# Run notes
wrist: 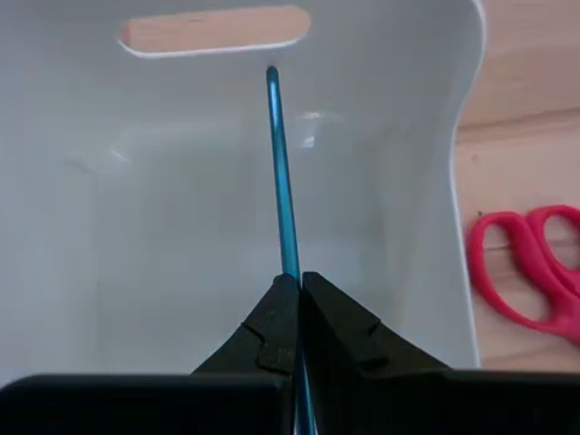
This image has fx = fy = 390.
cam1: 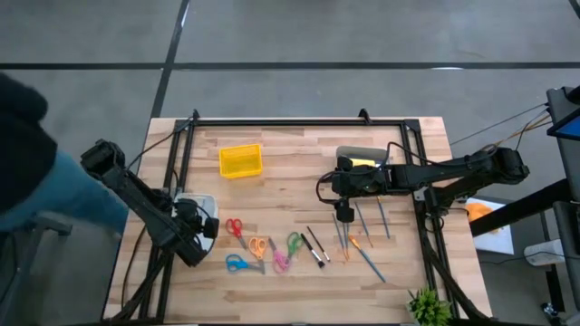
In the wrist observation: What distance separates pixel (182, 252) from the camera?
17cm, roughly.

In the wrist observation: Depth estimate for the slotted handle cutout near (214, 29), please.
I'd say 18cm.

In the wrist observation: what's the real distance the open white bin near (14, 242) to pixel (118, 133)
My estimate is 7cm.

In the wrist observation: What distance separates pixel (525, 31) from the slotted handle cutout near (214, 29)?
14cm

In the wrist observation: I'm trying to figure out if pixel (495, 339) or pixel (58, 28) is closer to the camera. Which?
That would be pixel (58, 28).

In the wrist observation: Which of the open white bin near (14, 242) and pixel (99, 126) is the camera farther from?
Pixel (99, 126) sits farther back.

